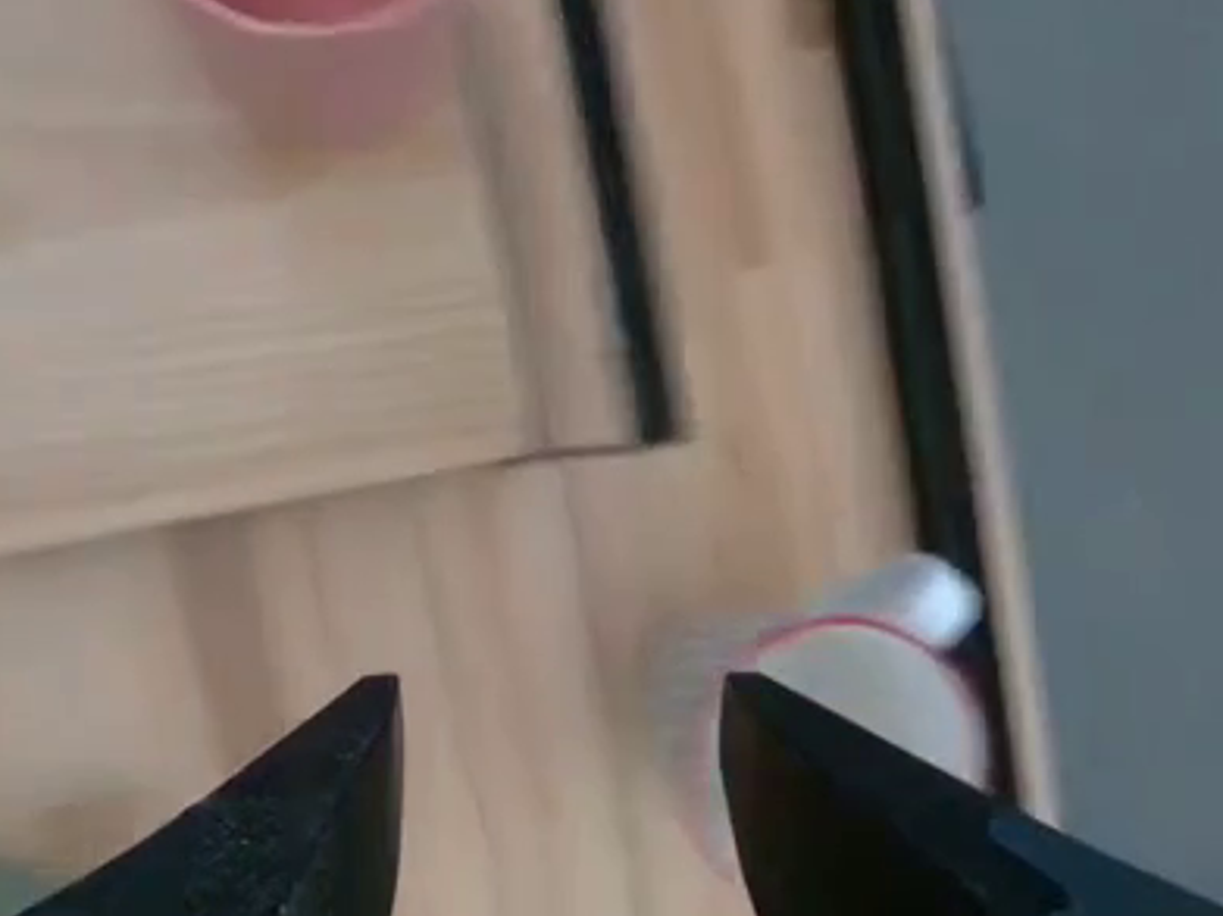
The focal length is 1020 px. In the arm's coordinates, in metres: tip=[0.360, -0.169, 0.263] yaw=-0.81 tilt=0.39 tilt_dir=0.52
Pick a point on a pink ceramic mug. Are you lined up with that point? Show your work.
Pink ceramic mug: at (308, 57)
Where the gripper would land: (440, 602)
Offset right in the picture ≈ -0.047 m
Offset up in the picture ≈ 0.177 m
Picture right, in the arm's axes = (cos(yaw), sin(yaw)) = (cos(-0.81), sin(-0.81)) = (0.689, -0.724)
Picture up, in the arm's axes = (-sin(yaw), cos(yaw)) = (0.724, 0.689)
Move = offset right × picture right + offset up × picture up = -0.047 × (0.689, -0.724) + 0.177 × (0.724, 0.689) = (0.096, 0.156) m
New position = tip + move = (0.360, -0.169) + (0.096, 0.156) = (0.456, -0.013) m
Length of the move = √(0.096² + 0.156²) = 0.183 m
Lined up (within 0.02 m)? 0.183 ≥ 0.02, so no
